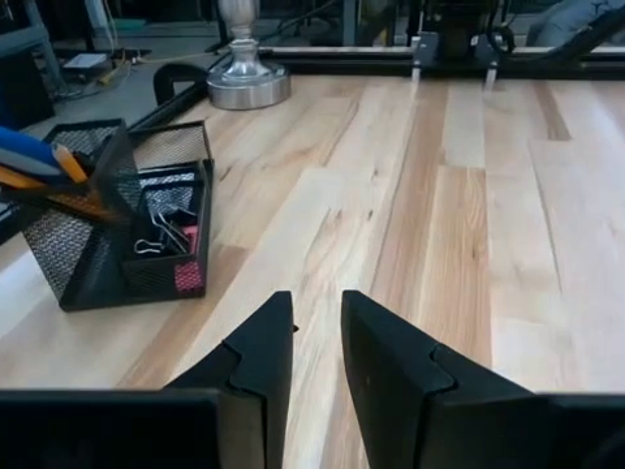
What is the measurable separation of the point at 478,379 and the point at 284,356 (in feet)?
0.107

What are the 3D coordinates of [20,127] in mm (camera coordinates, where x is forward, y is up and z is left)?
(2789, 755, 2049)

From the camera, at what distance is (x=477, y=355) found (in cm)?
25.1

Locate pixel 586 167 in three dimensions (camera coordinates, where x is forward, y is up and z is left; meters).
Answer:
(0.425, 0.065, -0.263)

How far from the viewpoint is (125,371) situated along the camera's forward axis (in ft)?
0.803

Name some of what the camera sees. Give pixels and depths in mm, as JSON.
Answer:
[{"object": "binder clips", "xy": [160, 233], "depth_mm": 330}, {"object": "pencils", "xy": [73, 167], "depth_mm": 213}]

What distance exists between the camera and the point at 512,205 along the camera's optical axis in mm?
377

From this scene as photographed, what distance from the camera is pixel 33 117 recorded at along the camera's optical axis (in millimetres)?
2867

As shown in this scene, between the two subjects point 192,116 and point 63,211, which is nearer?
point 63,211

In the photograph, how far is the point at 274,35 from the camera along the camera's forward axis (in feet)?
13.759

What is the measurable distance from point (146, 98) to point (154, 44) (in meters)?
1.796

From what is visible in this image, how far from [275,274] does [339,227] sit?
0.251 ft

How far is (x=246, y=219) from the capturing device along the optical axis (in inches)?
14.70

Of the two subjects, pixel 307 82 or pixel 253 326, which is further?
pixel 307 82

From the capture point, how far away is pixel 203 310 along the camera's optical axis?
0.935ft

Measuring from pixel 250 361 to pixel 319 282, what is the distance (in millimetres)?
239

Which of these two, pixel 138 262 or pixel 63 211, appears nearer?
pixel 63 211

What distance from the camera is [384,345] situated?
0.074 meters
